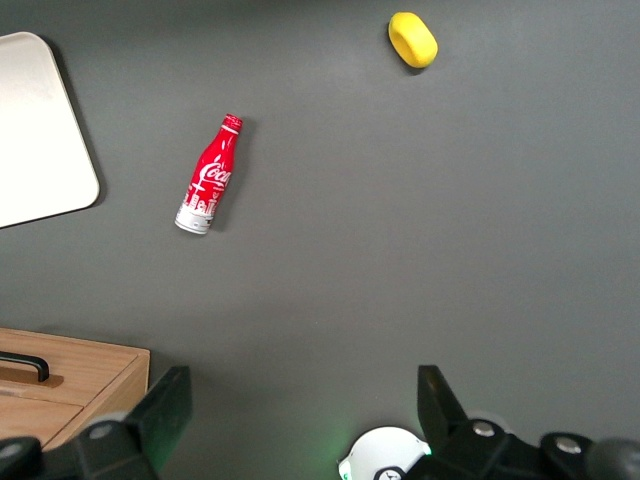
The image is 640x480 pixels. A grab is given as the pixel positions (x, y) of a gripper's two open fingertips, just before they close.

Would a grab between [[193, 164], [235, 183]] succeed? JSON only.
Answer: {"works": true}

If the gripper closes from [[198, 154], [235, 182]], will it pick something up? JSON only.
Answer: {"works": true}

